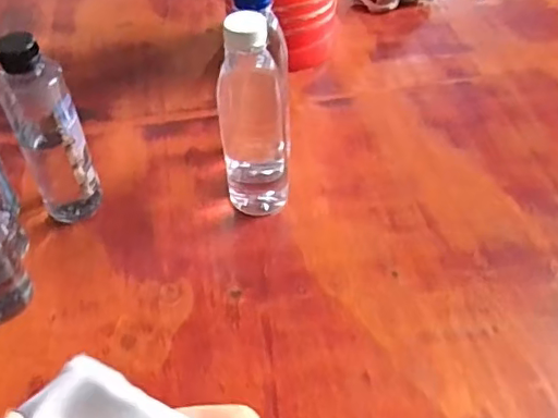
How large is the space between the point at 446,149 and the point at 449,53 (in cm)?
17.2

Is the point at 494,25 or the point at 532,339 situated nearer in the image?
the point at 532,339

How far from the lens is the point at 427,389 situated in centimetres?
45.7

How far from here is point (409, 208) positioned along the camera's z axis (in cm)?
58.8

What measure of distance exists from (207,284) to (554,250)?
0.956 ft

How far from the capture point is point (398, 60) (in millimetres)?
743

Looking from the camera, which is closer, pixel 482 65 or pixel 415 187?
pixel 415 187

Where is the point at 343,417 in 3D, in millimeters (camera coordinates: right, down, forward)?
(45, 147, 445)

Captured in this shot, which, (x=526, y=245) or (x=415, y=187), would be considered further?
(x=415, y=187)

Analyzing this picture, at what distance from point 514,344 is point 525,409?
54 mm

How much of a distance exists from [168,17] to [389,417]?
603mm

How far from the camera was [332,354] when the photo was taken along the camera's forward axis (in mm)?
481

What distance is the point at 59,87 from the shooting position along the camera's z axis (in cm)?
50.7

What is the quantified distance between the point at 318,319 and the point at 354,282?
4.7 centimetres

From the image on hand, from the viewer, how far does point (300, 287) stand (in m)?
0.524

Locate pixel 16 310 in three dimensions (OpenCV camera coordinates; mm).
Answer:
(-218, 85, 518)

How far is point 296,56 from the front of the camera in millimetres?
727

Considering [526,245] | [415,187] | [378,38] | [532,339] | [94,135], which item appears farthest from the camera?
[378,38]

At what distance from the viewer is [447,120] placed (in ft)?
2.186

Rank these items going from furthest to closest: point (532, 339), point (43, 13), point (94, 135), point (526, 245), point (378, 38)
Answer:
point (43, 13) → point (378, 38) → point (94, 135) → point (526, 245) → point (532, 339)

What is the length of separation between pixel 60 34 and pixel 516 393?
0.681 meters

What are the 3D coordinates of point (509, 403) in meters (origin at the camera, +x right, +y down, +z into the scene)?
(0.161, 0.136, 0.449)

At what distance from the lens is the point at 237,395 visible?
46.0 cm
